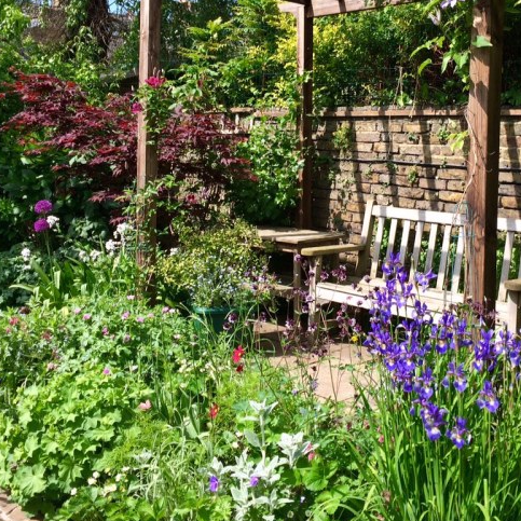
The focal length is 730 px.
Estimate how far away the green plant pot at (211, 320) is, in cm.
515.2
